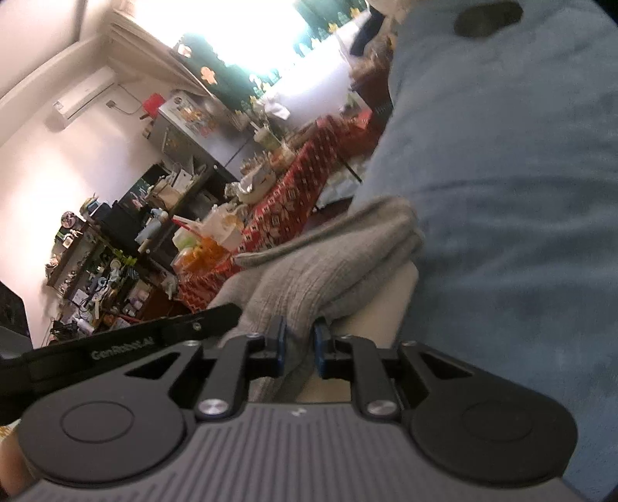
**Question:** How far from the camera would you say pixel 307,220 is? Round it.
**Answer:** 1.0 metres.

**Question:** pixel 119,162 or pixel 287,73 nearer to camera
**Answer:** Pixel 287,73.

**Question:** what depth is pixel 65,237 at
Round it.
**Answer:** 1.9 metres.

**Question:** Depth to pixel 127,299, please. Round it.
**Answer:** 2.0 metres.

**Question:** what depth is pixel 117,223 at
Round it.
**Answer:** 2.0 metres.

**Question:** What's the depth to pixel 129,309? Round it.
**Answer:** 2.0 metres.

